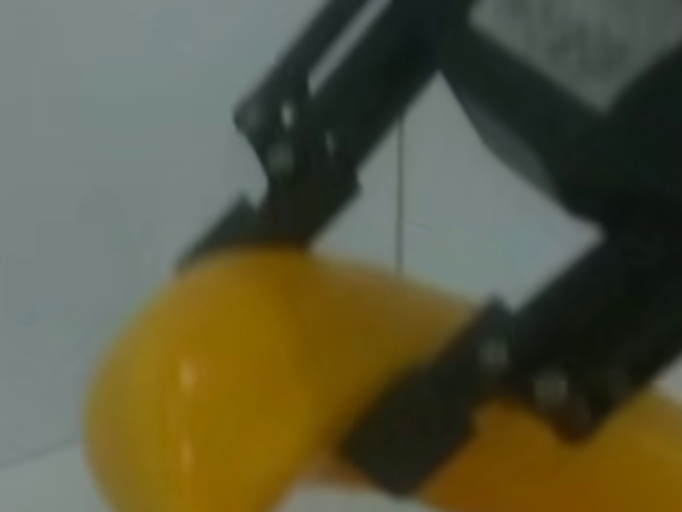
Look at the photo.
Prompt: What distance separates the surface at (164, 223) from the camera (m)? Return JSON.
Response: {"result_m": 0.580}

Prompt: How far back from the lens is the surface at (248, 50) (m)? Return JSON.
Response: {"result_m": 0.598}

Prompt: What's the distance from my viewpoint to the surface at (18, 80) (m)? Return JSON.
Response: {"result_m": 0.513}

Prompt: I'd like the distance from the camera to the surface at (117, 201). Answer in m. Return JSON.
Response: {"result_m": 0.558}

Prompt: Work out how far the surface at (485, 174) is from the camera's viewpoint. Answer in m. Return JSON.
Response: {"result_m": 0.738}

Prompt: What's the camera depth reading for the surface at (1, 495) (m)? Return JSON.
Response: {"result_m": 0.513}

